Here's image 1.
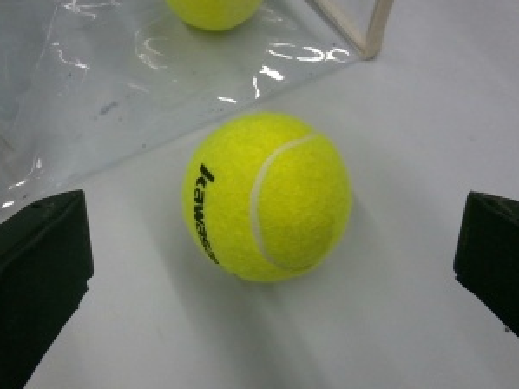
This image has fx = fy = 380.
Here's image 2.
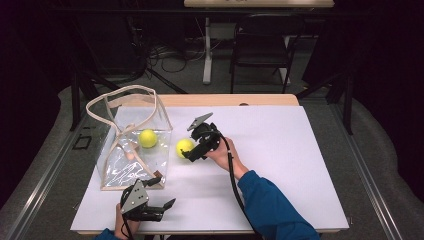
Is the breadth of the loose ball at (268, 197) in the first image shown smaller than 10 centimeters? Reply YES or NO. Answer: YES
